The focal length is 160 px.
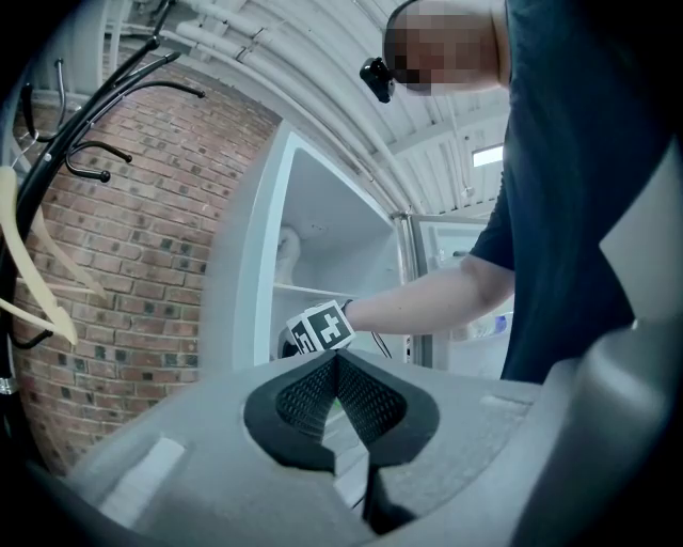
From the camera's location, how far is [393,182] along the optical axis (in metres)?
1.691

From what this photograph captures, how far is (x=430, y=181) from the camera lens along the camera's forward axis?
2.003 metres

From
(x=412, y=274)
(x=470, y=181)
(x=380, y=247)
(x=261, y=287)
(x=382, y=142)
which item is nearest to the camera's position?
(x=261, y=287)

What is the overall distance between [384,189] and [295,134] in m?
1.842

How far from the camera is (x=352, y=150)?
125.4 centimetres

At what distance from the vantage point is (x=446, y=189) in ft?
6.997

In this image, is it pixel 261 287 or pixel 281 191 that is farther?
pixel 281 191

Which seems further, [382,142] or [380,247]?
[382,142]

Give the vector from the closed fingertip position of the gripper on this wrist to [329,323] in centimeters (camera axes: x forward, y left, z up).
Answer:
(10.5, 2.4, -1.6)

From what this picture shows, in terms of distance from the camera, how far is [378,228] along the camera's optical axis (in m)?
0.524

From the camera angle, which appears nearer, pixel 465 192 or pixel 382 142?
pixel 382 142

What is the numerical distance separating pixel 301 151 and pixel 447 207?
3250mm

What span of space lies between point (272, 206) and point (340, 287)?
484mm

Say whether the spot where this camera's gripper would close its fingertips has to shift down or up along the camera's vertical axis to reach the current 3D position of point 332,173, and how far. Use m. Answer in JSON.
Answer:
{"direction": "up", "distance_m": 0.260}

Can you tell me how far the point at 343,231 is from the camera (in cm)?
53.1

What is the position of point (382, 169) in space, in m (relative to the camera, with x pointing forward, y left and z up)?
(1.497, -0.438, 1.085)

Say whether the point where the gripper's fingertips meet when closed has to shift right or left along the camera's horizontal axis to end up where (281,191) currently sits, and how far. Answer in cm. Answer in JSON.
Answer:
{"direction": "left", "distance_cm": 8.8}

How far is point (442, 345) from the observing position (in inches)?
15.75

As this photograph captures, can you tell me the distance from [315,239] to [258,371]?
20.78 inches

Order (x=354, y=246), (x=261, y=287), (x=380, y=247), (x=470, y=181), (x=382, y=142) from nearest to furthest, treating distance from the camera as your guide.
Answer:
(x=261, y=287) → (x=380, y=247) → (x=354, y=246) → (x=382, y=142) → (x=470, y=181)

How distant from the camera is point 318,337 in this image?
0.195 metres

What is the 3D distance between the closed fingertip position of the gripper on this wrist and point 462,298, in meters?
0.220

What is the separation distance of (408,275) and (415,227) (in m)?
0.166

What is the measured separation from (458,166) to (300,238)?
243.0cm

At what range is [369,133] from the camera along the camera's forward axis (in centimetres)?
105.7

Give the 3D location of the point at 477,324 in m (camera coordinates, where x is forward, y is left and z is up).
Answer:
(0.377, -0.400, -0.152)

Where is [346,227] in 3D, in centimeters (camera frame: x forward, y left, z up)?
(51.0, -1.7, 14.7)
